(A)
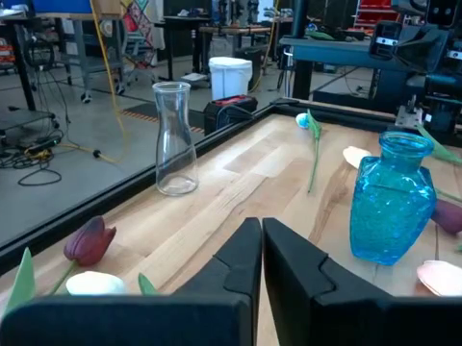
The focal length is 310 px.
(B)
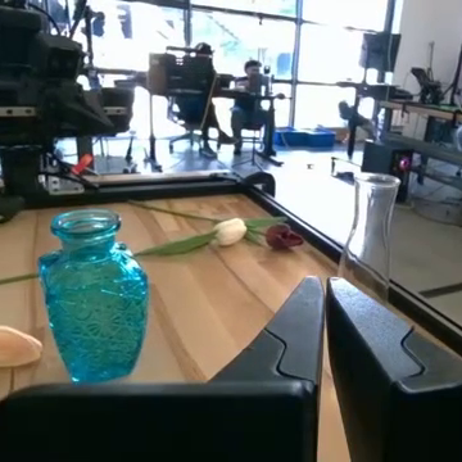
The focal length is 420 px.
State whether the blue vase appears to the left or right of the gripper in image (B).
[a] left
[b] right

a

